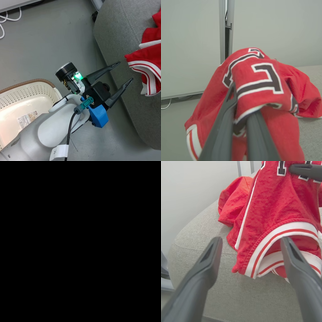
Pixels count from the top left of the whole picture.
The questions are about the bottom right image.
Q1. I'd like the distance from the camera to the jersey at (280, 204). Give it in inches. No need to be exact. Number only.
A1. 7

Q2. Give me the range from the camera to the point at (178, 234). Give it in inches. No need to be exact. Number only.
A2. 17

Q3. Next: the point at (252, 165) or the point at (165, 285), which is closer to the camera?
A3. point at (165, 285)

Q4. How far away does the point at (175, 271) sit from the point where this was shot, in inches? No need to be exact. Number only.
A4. 16

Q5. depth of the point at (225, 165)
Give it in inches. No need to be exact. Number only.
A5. 45

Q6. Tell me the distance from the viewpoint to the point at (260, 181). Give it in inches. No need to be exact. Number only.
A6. 8

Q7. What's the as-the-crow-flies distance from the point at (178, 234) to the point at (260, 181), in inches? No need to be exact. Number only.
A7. 13

